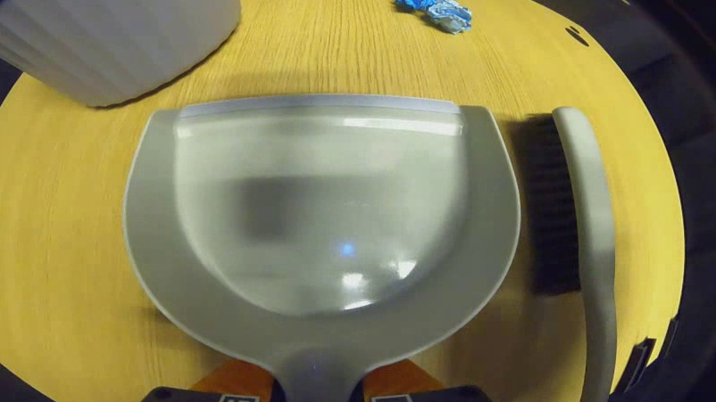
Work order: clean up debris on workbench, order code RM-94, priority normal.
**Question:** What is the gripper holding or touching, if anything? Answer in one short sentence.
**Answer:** The gripper is holding the handle of a grey dustpan.

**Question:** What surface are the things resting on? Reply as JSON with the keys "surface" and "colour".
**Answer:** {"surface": "wooden table", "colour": "yellow"}

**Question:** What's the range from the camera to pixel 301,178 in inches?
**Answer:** About 5.6 inches

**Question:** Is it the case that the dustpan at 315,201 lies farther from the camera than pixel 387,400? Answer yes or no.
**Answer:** Yes

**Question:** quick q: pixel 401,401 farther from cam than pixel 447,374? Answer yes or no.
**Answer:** No

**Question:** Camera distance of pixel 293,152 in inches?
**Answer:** About 5.6 inches

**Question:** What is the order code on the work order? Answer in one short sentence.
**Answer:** The order code is RM-94.

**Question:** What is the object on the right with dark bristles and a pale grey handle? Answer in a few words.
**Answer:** A hand brush

